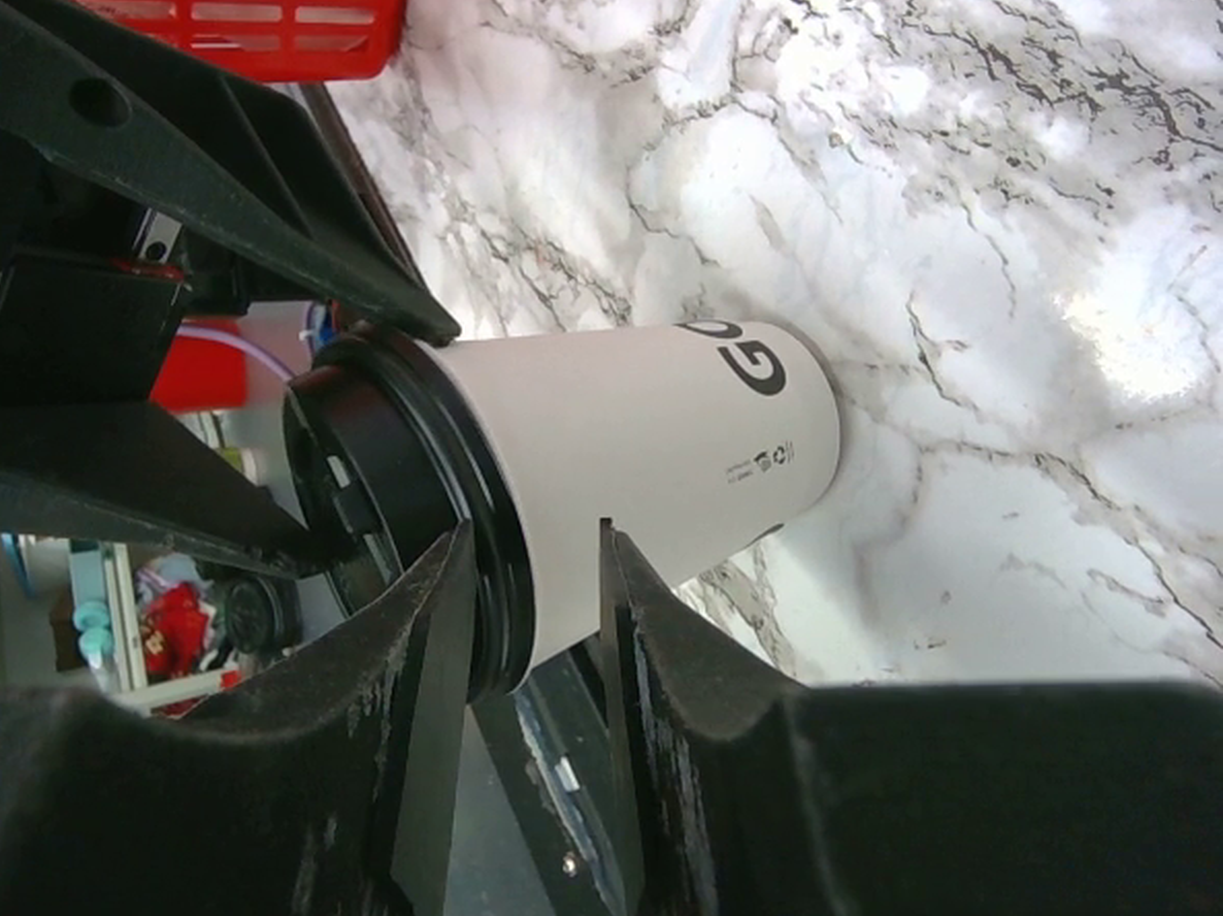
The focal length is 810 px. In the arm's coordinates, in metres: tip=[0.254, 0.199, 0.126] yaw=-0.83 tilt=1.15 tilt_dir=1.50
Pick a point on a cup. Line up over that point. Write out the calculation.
Cup: pixel (689, 434)
Where the gripper would land: (918, 478)
Gap right in the picture ~ -0.020 m
Gap up in the picture ~ 0.015 m
Picture right, in the arm's axes = (cos(yaw), sin(yaw)) = (cos(-0.83), sin(-0.83)) = (0.675, -0.738)
Picture up, in the arm's axes = (-sin(yaw), cos(yaw)) = (0.738, 0.675)
Move = gap right * picture right + gap up * picture up = -0.020 * (0.675, -0.738) + 0.015 * (0.738, 0.675) = (-0.002, 0.025) m
Goal = tip + move = (0.254, 0.199) + (-0.002, 0.025) = (0.252, 0.224) m
Distance to move = sqrt((-0.002)**2 + 0.025**2) = 0.025 m
Lined up to begin with (within 0.02 m)? 0.025 >= 0.02, so no
